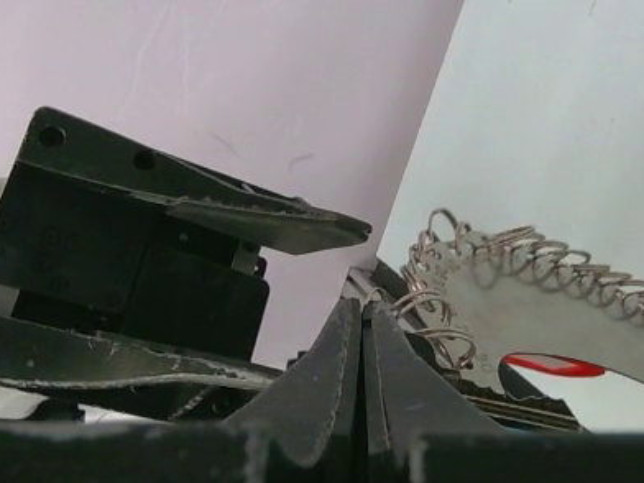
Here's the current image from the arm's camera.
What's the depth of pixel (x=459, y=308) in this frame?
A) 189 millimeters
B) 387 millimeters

A

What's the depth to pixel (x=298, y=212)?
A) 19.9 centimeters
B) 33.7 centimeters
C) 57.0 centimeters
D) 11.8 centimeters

A

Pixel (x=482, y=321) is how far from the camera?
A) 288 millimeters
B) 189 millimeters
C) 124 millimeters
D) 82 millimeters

B

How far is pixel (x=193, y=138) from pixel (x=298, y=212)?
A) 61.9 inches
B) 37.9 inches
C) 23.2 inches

C

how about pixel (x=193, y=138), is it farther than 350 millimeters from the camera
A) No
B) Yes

B

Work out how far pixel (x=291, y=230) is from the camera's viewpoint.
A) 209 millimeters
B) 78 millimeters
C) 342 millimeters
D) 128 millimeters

A

